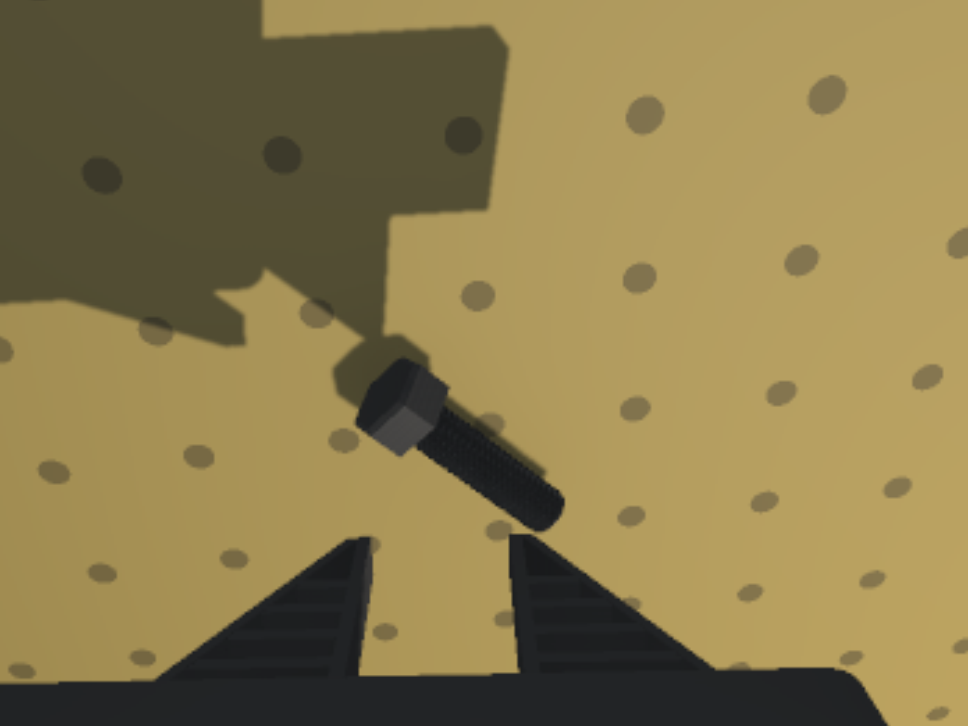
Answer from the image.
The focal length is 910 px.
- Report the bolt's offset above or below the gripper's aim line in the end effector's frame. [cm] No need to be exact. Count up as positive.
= 1
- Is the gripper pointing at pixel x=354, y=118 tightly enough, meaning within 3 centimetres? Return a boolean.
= false
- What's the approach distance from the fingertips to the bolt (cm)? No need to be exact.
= 3
